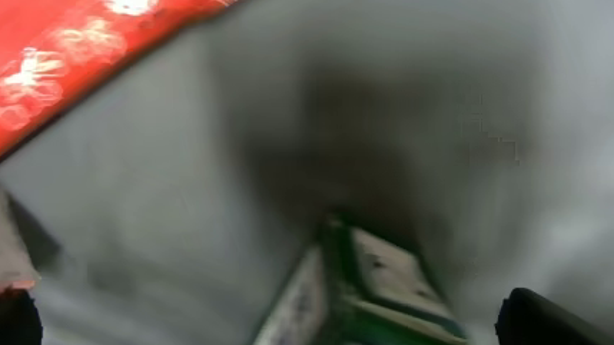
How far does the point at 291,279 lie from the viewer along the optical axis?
0.367 ft

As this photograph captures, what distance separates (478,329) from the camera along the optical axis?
0.397 feet

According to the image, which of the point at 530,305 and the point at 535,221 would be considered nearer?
the point at 530,305

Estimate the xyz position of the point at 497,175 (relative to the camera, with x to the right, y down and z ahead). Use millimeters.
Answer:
(41, 0, 104)

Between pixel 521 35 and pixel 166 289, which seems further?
pixel 166 289

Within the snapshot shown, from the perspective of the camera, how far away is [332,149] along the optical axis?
99mm

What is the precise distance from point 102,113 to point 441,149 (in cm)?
7.1

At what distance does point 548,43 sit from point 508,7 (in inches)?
0.44

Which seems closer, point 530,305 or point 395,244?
point 530,305

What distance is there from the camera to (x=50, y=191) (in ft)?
0.326

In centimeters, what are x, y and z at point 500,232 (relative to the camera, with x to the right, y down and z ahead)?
(4.4, 1.4, 11.0)

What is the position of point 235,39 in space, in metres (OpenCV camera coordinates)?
(-0.014, -0.026, 0.088)

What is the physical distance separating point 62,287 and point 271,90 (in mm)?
71

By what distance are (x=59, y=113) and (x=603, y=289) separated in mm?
130

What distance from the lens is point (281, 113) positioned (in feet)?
0.313

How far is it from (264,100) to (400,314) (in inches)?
1.88

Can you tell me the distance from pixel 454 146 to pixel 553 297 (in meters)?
0.049

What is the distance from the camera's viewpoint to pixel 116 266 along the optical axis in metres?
0.109

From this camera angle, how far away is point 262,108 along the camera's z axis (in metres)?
0.095

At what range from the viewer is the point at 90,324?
0.115 m

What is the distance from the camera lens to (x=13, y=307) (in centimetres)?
8.2
